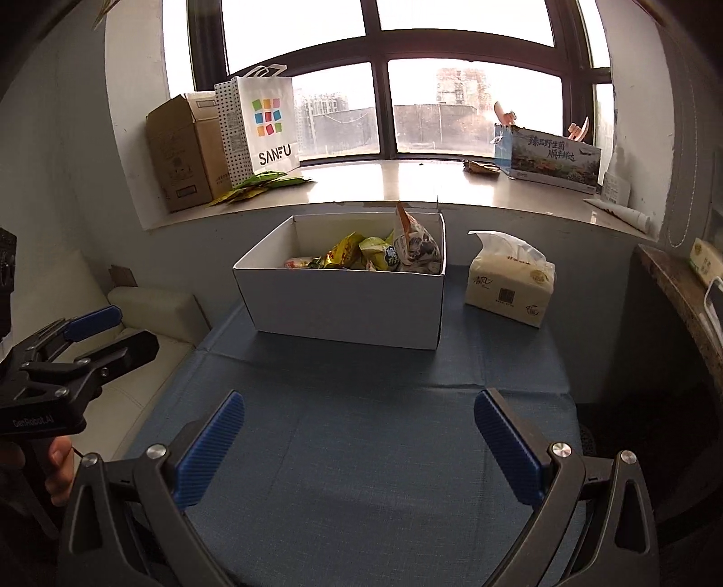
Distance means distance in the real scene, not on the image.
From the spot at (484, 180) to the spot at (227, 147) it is 79.2 cm.
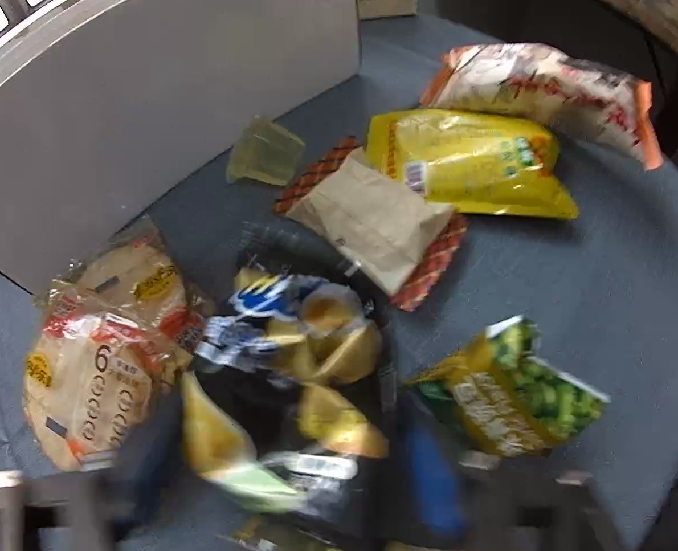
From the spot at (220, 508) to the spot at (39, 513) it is 8.7 cm.
